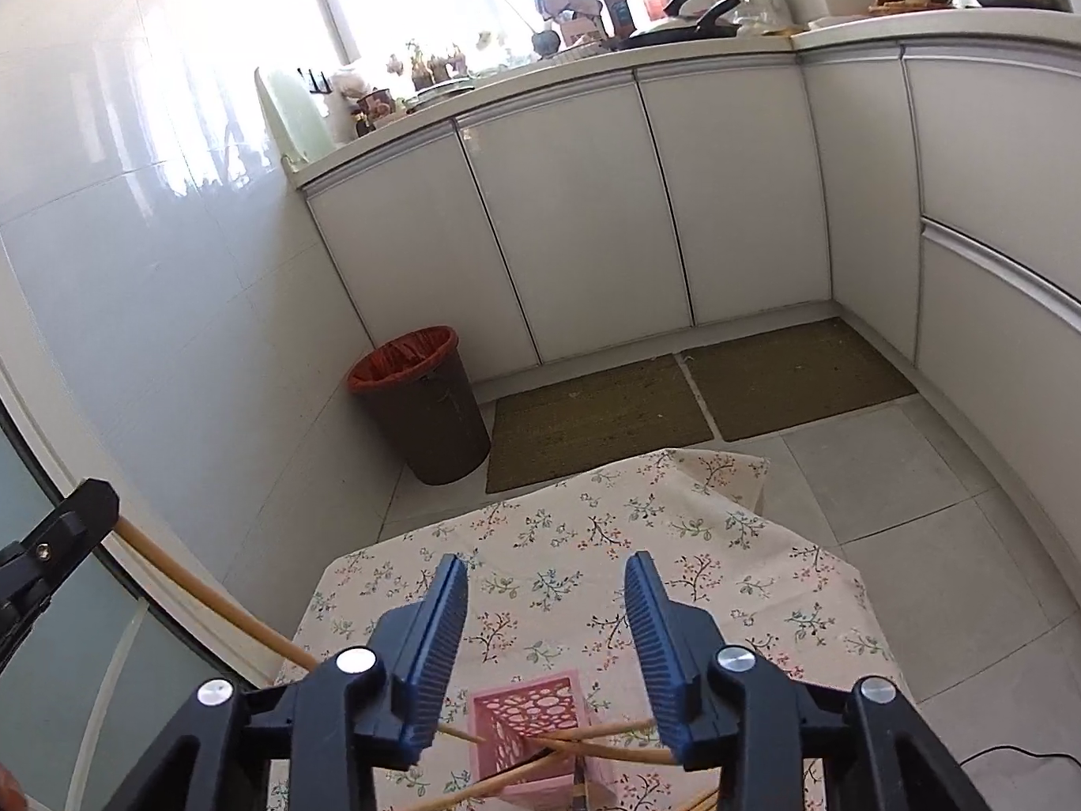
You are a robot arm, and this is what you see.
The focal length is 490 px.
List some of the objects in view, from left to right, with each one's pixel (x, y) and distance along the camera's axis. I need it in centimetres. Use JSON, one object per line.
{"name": "brown trash can", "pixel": [416, 386], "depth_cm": 95.3}
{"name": "pink plastic basket", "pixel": [505, 717], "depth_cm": 30.4}
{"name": "brown floor mat", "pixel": [552, 431], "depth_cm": 114.8}
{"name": "brown floor mat", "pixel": [770, 382], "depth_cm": 104.8}

